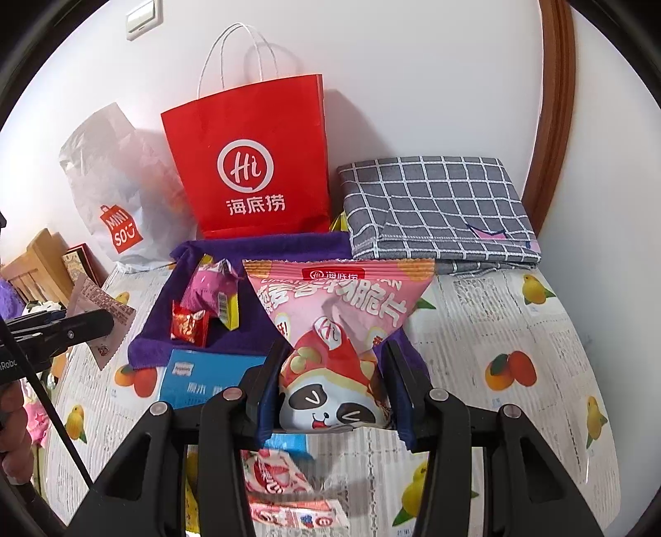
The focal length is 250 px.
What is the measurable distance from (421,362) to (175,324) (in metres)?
0.30

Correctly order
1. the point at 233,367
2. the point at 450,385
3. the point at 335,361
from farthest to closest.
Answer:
1. the point at 450,385
2. the point at 233,367
3. the point at 335,361

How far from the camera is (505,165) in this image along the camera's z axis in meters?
0.42

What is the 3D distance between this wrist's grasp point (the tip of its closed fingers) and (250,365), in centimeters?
12.1

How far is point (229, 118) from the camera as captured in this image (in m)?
0.26

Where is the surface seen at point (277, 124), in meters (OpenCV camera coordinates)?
(-0.074, -0.198, 0.273)

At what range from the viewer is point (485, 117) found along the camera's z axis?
13.83 inches

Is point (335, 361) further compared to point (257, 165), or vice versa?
point (257, 165)

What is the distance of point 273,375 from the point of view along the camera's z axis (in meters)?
0.09

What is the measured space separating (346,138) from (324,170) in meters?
0.13

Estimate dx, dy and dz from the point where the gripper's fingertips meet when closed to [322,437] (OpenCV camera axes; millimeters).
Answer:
(-14, 115, 86)

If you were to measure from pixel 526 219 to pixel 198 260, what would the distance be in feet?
1.94

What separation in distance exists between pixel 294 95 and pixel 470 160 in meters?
0.35

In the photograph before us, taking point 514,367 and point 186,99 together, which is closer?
point 514,367

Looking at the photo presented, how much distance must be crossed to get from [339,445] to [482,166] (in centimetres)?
50.8

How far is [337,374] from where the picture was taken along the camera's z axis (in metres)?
0.08

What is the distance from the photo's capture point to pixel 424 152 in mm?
417

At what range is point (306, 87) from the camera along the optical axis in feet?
0.79

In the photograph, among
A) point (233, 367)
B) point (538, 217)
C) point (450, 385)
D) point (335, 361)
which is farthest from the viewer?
point (538, 217)

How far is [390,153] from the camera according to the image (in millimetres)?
422

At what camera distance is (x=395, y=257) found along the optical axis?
1.030 feet

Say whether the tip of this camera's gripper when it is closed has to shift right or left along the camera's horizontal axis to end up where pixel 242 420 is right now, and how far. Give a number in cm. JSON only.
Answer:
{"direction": "left", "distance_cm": 3.0}

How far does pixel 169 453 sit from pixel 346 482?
197 millimetres

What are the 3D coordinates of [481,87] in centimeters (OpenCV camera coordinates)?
(26.8, -35.5, 30.8)

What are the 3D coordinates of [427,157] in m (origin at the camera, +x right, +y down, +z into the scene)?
(0.171, -0.229, 0.412)

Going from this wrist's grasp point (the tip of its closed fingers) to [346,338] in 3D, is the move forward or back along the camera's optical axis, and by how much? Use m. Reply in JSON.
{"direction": "back", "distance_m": 0.037}

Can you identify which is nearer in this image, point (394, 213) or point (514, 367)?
point (514, 367)
